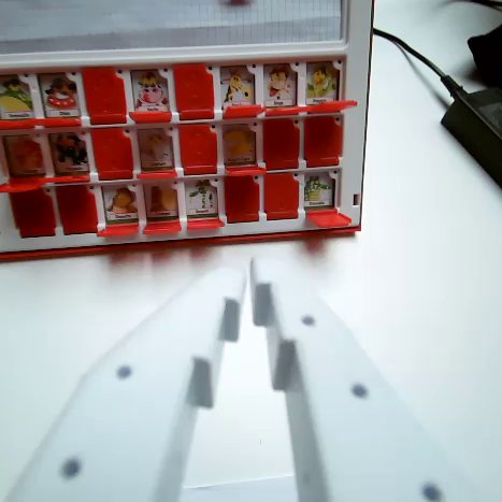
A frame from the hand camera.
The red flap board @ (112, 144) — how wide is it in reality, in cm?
2.7 centimetres
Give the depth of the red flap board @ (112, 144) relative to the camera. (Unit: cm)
27.3 centimetres
